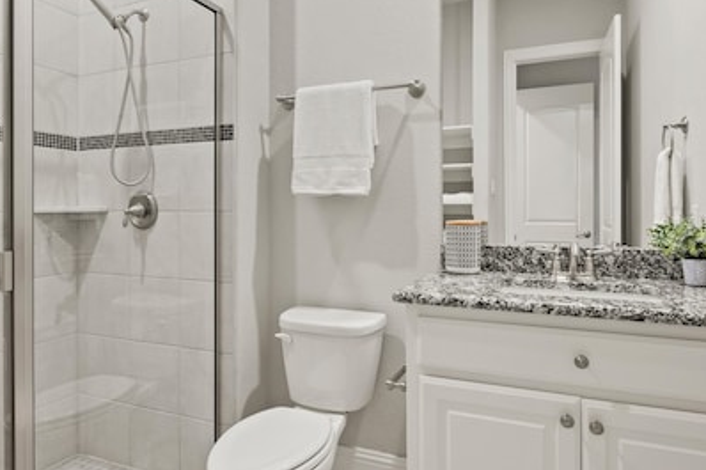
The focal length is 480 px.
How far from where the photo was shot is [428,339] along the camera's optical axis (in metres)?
1.26

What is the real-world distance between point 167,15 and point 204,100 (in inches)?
12.3

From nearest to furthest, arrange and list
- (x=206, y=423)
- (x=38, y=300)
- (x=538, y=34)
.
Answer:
(x=38, y=300), (x=538, y=34), (x=206, y=423)

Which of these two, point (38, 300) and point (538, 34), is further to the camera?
point (538, 34)

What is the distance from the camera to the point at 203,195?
6.07 feet

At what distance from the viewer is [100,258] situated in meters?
1.56

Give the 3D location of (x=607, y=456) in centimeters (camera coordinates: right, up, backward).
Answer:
(57, -49, -107)

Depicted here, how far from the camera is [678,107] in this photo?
4.64 feet

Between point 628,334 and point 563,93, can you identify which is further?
point 563,93

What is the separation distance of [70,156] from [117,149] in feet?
0.62

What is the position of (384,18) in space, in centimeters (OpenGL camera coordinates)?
(12, 82, -181)

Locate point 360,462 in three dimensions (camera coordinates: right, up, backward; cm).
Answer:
(4, -89, -192)

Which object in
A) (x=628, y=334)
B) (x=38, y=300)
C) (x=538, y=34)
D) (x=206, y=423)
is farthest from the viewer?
(x=206, y=423)

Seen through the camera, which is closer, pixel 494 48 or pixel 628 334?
pixel 628 334

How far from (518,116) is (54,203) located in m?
1.45

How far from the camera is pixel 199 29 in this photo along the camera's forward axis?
1812 millimetres

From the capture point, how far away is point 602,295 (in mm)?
1322

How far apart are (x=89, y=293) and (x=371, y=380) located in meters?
0.97

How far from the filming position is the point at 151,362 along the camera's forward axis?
1.74 metres

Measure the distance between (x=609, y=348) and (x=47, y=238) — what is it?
1.45 m

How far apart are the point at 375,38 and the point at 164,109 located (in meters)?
0.82

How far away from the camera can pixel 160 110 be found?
174 centimetres

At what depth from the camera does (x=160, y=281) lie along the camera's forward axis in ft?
5.76
